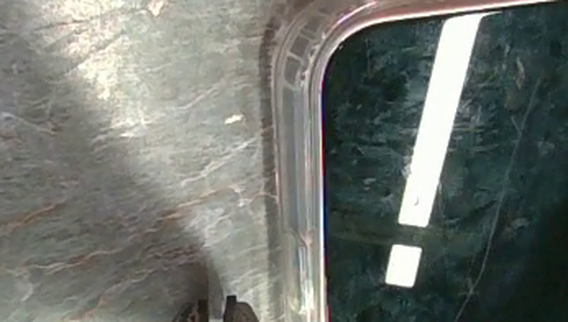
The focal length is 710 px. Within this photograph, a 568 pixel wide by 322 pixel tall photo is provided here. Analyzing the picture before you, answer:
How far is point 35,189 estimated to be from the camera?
12.0 centimetres

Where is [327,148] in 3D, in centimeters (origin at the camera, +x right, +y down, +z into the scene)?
(0.8, -0.2, 13.2)

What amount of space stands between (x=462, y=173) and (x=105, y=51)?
0.240 feet

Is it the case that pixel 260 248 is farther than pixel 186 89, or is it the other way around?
pixel 260 248

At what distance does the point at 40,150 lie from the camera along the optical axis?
0.386ft

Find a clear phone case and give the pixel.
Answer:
[296, 147]

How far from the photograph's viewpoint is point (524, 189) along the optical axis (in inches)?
5.96

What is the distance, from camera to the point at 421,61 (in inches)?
5.20

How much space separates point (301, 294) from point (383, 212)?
0.025m

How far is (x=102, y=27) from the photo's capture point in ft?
0.377

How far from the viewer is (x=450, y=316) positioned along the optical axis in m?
0.157

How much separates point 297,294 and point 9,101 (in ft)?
0.234

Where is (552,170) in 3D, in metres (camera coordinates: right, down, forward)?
(0.055, 0.002, 0.152)

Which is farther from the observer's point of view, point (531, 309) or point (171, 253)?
point (531, 309)

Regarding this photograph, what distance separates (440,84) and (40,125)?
0.072m

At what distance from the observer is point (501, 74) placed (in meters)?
0.139

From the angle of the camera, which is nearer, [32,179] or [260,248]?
[32,179]

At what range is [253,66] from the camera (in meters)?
0.131
